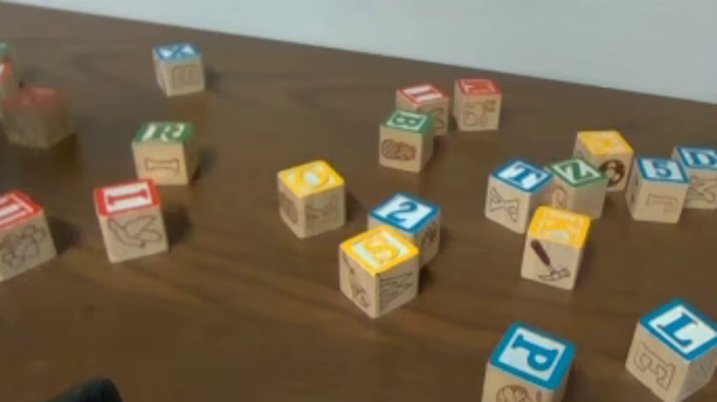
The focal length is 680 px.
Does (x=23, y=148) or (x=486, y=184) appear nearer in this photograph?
(x=486, y=184)

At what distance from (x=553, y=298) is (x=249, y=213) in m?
0.188

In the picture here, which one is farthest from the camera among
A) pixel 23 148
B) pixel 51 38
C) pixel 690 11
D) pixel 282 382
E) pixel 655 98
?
pixel 51 38

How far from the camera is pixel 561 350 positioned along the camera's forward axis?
282mm

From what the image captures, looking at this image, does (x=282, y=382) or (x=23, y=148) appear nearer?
(x=282, y=382)

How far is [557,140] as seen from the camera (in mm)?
501

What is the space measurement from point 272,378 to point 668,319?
0.184 m

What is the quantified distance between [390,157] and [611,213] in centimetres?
15.3

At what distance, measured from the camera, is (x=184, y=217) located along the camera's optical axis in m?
0.419

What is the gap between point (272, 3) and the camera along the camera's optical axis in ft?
2.116

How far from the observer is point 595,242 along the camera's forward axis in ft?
1.298

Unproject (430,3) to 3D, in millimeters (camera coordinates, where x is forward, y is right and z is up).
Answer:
(597, 65, 176)

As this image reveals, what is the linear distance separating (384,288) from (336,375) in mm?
48

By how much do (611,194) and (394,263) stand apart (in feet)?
0.608

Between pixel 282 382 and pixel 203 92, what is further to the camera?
pixel 203 92

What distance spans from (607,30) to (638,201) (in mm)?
214

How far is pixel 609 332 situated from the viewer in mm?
334

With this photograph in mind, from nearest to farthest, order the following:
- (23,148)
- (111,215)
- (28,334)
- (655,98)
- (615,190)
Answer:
(28,334) < (111,215) < (615,190) < (23,148) < (655,98)

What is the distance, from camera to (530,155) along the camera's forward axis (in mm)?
483

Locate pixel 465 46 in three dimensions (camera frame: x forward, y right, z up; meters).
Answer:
(0.607, 0.099, 0.140)

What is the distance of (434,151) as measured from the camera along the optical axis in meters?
0.487

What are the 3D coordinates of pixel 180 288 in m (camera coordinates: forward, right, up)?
(0.368, -0.090, -0.045)

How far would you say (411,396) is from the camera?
304mm
